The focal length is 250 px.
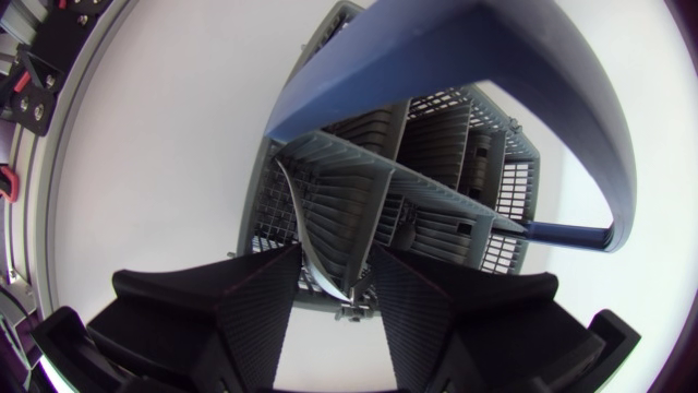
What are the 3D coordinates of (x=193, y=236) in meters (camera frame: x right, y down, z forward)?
(-0.126, 0.045, 0.185)

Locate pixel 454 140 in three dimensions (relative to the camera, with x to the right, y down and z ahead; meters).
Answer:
(0.088, -0.033, 0.173)

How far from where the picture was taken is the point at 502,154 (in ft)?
0.581

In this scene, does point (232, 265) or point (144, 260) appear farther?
point (144, 260)

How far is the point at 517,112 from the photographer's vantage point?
357 mm

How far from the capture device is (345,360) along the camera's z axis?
24.0 cm

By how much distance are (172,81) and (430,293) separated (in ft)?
0.790

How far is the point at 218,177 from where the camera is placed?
0.193 metres

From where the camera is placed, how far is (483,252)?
0.530 ft

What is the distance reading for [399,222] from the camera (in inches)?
8.57

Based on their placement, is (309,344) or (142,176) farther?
(309,344)

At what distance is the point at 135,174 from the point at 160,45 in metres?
0.124

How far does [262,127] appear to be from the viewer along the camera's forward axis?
0.205 metres

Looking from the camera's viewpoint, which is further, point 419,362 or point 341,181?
point 341,181

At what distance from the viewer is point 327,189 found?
217 mm

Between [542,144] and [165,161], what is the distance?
0.640m

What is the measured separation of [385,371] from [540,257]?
17.41 inches
